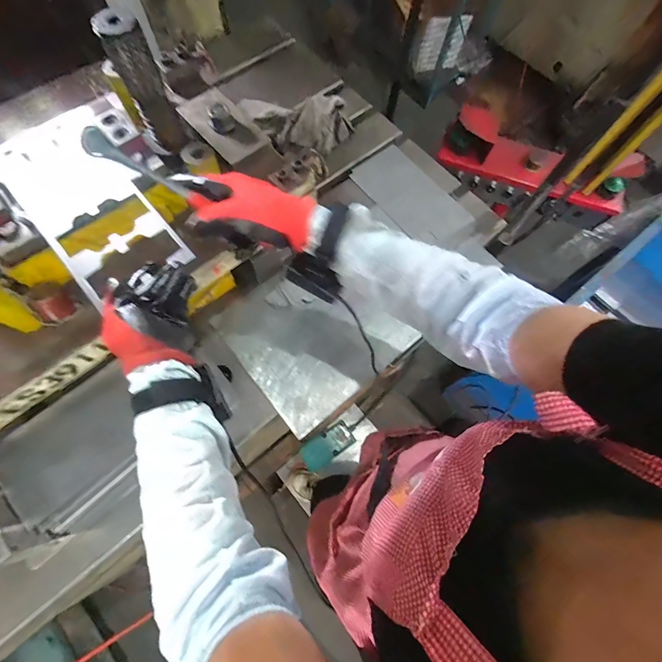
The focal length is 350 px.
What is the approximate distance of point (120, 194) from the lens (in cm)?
44.2

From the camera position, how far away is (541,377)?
0.288m

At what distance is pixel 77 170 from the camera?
1.480 ft

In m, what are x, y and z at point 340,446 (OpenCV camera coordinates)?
(0.035, 0.419, 1.273)

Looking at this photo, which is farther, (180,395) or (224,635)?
(180,395)

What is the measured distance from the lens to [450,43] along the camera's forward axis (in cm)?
194.7

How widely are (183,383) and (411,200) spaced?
1.877 feet

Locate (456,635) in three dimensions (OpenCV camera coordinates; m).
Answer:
(0.066, 0.160, 0.184)

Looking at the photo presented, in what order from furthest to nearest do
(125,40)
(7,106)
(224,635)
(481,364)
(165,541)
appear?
(7,106), (125,40), (481,364), (165,541), (224,635)

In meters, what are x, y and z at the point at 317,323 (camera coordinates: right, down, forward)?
(-0.025, -0.013, 0.638)

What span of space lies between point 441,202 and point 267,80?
61.1 cm

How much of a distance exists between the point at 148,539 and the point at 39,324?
13.34 inches

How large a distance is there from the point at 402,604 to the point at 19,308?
1.687 ft

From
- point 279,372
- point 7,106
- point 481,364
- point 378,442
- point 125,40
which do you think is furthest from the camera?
point 7,106

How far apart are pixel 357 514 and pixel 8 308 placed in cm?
49.8

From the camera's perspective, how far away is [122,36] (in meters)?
0.384

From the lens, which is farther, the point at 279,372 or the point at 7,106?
the point at 7,106

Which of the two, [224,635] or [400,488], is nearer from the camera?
[224,635]

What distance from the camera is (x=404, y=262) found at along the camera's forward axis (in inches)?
14.06

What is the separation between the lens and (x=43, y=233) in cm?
41.9

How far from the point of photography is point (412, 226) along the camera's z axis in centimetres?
70.6

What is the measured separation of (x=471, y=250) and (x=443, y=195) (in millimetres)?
135

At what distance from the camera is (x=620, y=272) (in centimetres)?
136.9
